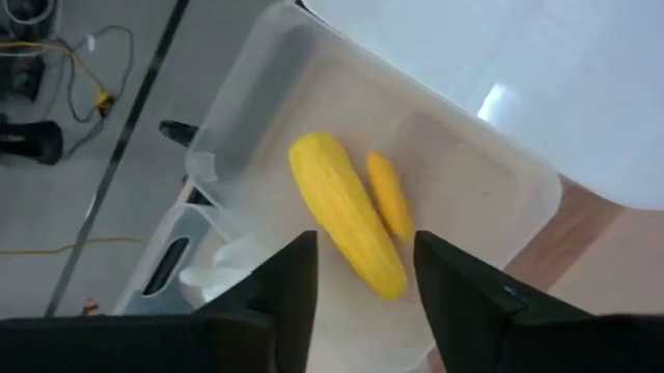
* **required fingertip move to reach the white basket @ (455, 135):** right: 7 cm, up: 1 cm and forward: 12 cm
